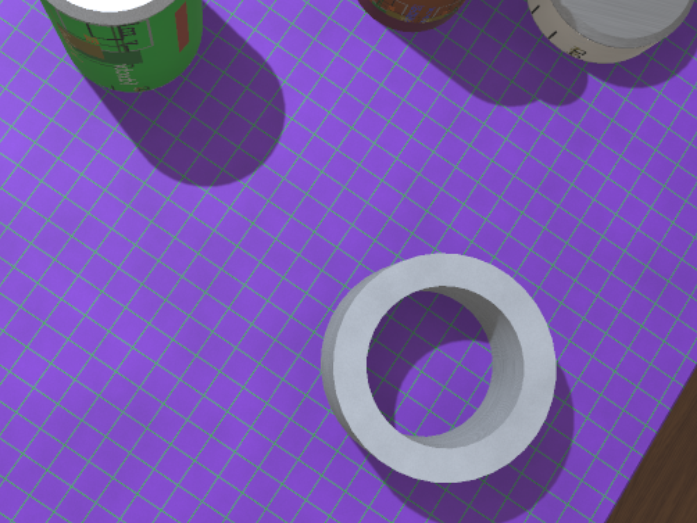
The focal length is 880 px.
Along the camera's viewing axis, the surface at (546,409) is 42.7 centimeters out.
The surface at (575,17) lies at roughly 46.1 centimeters from the camera.
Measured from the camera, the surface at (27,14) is 45.1 centimeters away.
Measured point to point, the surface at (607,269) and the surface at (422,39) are 16.1 centimeters apart.
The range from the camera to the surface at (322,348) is 45.6 centimeters.
